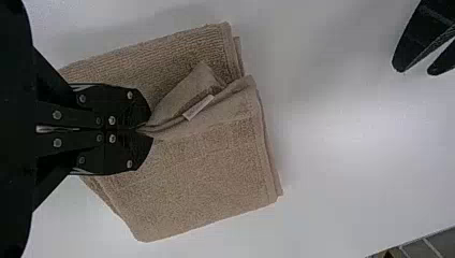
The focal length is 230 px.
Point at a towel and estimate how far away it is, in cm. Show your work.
Position in the image: (206, 180)
Edges: (144, 42), (195, 227)
Apparent size = √((195 - 144)² + (227 - 42)²) = 192 px
Real size ≈ 20.0 cm
Distance from the camera = focal length × real size / apparent size = 230 × 20.0 / 192 = 24.0 cm
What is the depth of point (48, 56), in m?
0.204
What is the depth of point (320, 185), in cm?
32.7
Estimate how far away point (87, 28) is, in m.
0.199
